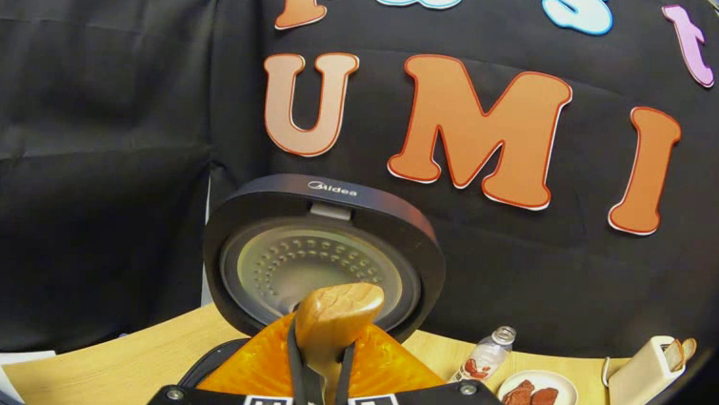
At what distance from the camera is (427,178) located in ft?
2.170

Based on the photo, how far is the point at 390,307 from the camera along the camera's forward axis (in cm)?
30.3

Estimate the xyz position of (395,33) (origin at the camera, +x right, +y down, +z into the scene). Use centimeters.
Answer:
(10.0, -44.6, 61.7)

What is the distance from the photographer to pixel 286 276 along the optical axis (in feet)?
0.954

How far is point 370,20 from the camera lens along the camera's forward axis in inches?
24.82

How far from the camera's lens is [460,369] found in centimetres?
43.4

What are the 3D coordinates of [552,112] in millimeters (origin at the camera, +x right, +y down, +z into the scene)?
(418, -198, 526)

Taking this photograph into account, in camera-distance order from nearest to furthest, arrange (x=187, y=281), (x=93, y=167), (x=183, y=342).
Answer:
(x=183, y=342), (x=93, y=167), (x=187, y=281)

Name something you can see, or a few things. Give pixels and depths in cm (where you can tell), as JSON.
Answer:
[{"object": "small plate", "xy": [538, 397]}, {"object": "wooden spoon", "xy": [338, 314], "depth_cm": 10.5}, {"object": "little bottle", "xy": [486, 354], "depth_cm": 40.4}, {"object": "cream chopstick holder", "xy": [643, 375]}]

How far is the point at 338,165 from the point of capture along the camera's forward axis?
748mm

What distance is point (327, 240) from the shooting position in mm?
255

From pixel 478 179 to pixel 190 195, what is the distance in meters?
0.866

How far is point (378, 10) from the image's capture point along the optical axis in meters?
0.618

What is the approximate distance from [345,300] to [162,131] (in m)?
0.903

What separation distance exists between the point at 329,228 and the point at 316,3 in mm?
782

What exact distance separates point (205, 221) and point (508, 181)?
38.04 inches

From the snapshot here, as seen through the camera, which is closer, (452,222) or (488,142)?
(488,142)

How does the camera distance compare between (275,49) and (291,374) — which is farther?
(275,49)
